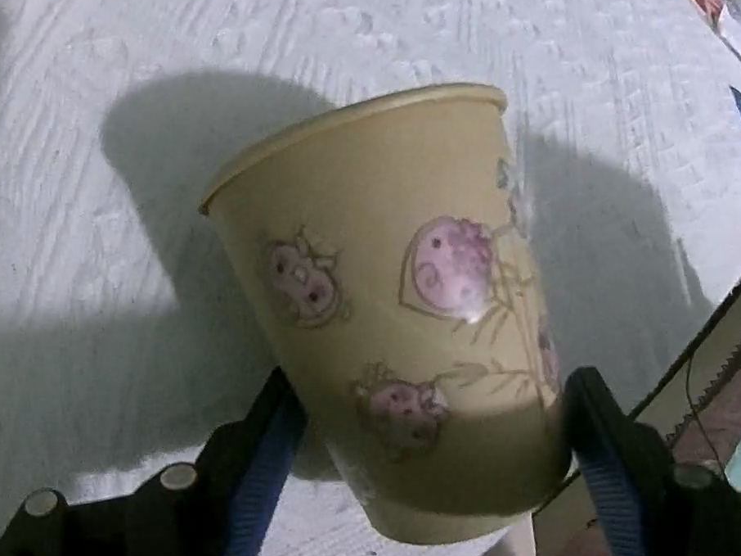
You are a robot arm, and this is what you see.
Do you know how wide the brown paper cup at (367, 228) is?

Approximately 5.3 centimeters.

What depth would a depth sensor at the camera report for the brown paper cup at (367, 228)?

Approximately 8.0 centimeters.

